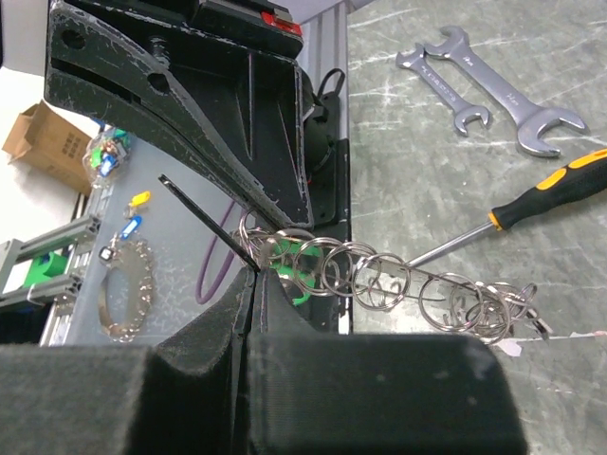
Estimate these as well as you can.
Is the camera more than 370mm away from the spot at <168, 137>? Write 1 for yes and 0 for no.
0
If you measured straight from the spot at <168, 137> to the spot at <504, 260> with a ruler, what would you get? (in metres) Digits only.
0.292
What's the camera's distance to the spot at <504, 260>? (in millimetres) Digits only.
348
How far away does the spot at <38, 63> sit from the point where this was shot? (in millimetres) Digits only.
174
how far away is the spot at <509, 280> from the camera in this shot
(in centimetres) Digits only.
33.9
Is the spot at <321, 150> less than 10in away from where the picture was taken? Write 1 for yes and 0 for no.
0
